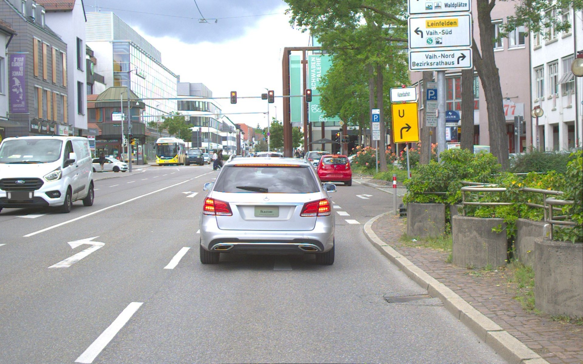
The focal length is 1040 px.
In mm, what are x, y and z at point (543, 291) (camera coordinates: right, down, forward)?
(2227, 989, 9118)

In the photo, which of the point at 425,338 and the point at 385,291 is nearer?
the point at 425,338

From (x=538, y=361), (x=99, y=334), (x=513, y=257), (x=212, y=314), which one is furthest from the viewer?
(x=513, y=257)

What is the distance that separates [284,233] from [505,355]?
5.45 meters

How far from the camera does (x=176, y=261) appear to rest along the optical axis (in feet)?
47.6

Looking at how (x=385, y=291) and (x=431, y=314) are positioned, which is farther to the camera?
(x=385, y=291)

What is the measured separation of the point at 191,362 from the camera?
7.59m

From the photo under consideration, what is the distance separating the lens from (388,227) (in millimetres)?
20923

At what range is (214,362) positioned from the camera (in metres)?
7.54

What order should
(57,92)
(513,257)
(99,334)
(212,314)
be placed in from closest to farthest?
1. (99,334)
2. (212,314)
3. (513,257)
4. (57,92)

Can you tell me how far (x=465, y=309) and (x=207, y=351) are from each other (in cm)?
273

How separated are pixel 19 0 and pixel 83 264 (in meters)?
50.6

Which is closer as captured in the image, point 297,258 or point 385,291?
point 385,291

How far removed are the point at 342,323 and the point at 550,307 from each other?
72.2 inches

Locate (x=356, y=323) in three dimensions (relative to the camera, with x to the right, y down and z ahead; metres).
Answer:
(0.60, 1.30, 9.34)

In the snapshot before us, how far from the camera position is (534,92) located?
242 ft

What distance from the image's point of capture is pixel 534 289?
35.2ft

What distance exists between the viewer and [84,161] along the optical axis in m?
26.4

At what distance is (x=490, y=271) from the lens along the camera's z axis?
41.3ft

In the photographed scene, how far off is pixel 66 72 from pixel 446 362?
62.2m

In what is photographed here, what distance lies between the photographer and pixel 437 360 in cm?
780

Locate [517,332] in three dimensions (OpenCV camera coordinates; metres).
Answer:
(1.82, 1.22, 8.32)

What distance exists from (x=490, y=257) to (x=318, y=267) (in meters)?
2.41
